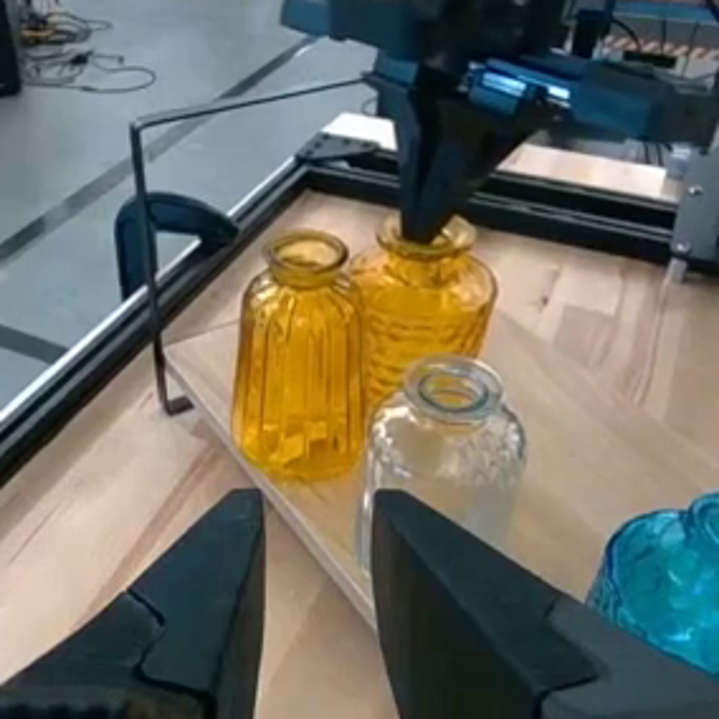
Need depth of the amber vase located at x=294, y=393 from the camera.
The distance between the lens and the amber vase located at x=294, y=393 is 37 cm.
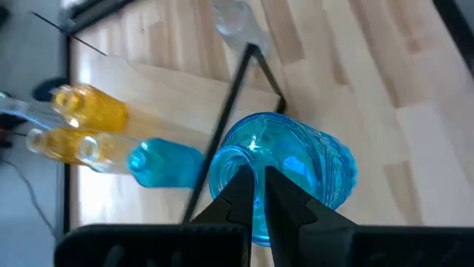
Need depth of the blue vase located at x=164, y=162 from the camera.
The distance between the lens and the blue vase located at x=164, y=162 is 28 cm.
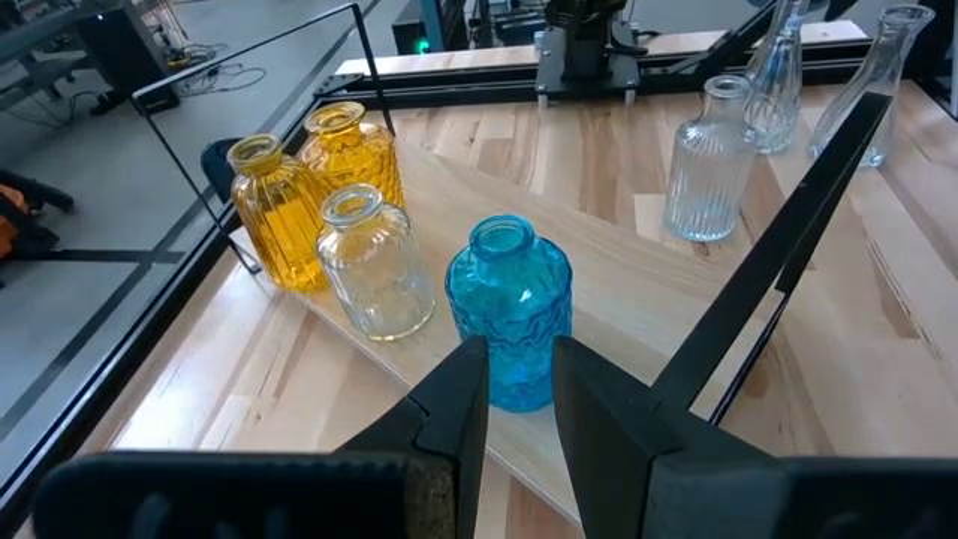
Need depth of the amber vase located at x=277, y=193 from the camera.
The distance between the lens and the amber vase located at x=277, y=193 is 33 cm.
